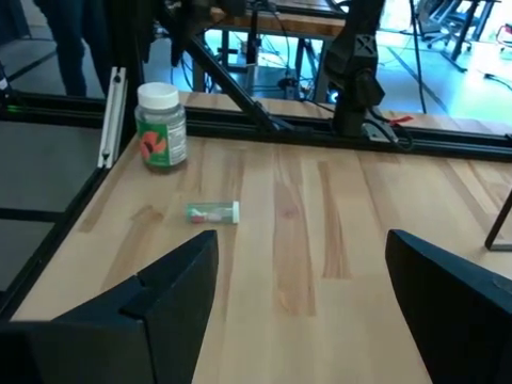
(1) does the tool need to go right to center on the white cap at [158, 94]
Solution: no
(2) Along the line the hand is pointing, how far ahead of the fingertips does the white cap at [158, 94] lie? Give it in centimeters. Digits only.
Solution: 35.1
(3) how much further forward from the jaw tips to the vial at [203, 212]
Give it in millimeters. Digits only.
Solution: 288
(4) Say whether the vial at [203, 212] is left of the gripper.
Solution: yes
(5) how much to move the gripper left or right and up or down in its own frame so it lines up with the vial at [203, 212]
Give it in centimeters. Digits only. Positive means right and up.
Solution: [-10.3, -12.0]
